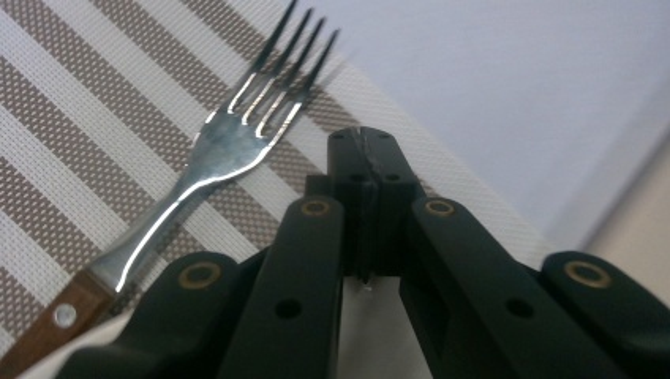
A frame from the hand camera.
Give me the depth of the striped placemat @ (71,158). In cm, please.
~11.6 centimeters
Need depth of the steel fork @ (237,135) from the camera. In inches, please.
~4.8 inches
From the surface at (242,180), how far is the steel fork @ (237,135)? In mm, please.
~17 millimeters
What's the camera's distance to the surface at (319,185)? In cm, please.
~9.2 centimeters
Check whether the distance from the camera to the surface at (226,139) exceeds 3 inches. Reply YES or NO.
YES
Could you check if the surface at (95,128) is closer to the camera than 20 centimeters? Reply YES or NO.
YES
